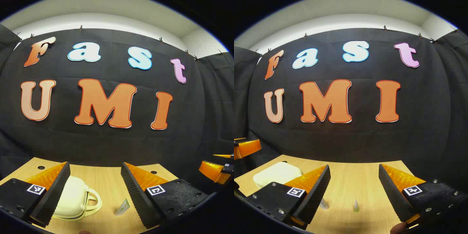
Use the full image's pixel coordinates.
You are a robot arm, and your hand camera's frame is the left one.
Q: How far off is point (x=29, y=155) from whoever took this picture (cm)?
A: 55
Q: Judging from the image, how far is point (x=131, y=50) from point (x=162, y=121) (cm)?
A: 60
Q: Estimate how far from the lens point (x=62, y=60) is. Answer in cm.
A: 52
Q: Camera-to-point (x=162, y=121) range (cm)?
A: 67
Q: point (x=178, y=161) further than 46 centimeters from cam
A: Yes.
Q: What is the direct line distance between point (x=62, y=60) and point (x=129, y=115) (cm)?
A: 60
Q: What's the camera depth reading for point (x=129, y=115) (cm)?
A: 65
